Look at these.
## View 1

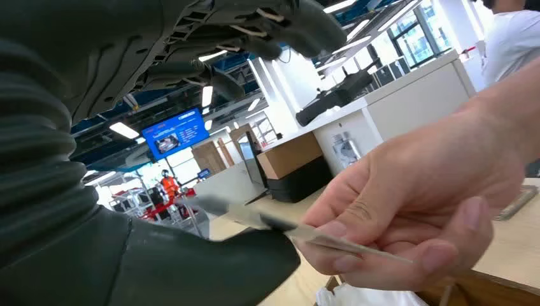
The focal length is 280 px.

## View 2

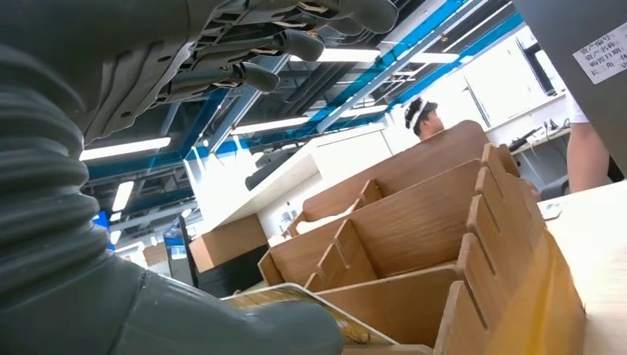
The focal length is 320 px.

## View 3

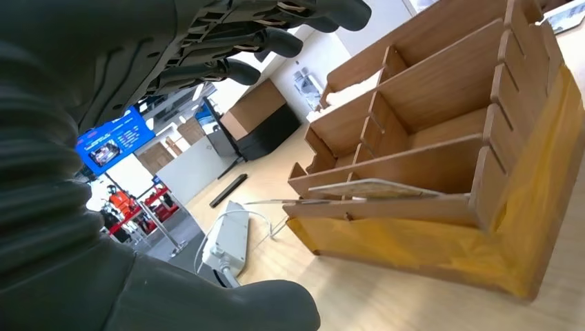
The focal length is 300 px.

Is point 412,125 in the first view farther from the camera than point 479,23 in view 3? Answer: Yes.
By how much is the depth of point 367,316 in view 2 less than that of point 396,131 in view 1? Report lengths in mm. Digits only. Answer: 331
